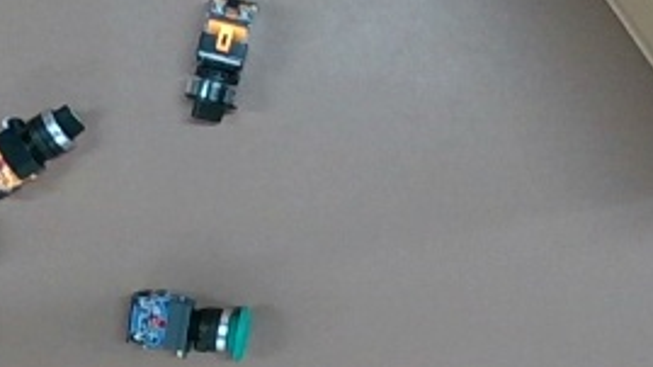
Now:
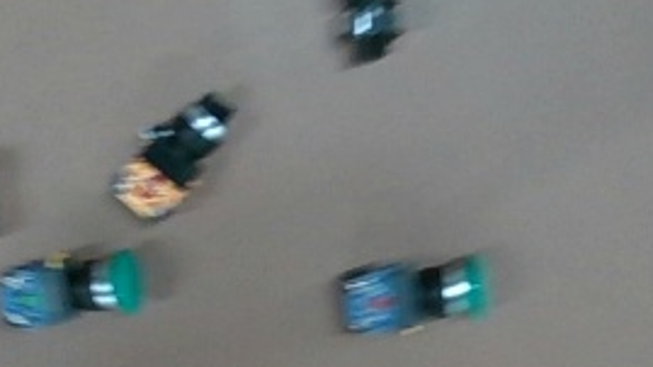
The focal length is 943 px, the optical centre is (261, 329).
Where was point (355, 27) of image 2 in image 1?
[200, 92]
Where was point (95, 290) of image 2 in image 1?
out of view
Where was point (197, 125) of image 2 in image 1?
[49, 129]
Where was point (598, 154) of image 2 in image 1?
[370, 256]
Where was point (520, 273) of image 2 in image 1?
[284, 335]
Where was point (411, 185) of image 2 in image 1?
[213, 235]
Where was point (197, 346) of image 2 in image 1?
out of view
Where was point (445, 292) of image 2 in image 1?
[213, 330]
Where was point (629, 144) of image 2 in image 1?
[397, 256]
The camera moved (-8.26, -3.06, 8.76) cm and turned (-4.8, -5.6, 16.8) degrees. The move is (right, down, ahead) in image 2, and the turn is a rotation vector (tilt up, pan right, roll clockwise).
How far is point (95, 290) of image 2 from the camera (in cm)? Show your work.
Same point in image 1: out of view, so can't triangulate
Depth by eye ≈ 53.7 cm
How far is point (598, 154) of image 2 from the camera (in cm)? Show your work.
Same point in image 1: (370, 256)
Lens distortion: small
Without the rotation = (370, 256) rotated by (4.8, 5.6, -16.8) degrees = (427, 132)
Disparity in x = 427 − 598 = -171 px
Pixels from centre = 427 − 261 = 166 px
Depth = (focal length × move right − pixels from centre × move ahead) / disparity = (943 × (-8.26) − 166 × 8.76) / (-171) = (-7789.18 − 1454.16) / (-171) = -9243.34 / (-171) = 54.1 cm
